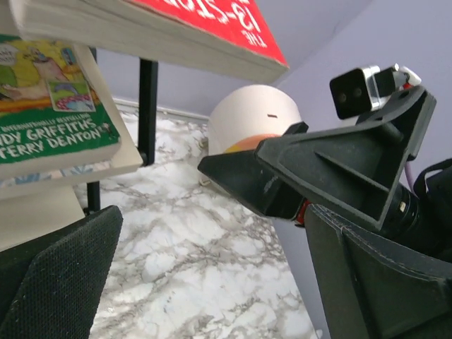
Along the tool axis, the green-covered cartoon book sits beyond the tool tip by 13 cm.
Relative to the end effector, the green-covered cartoon book falls on the left.
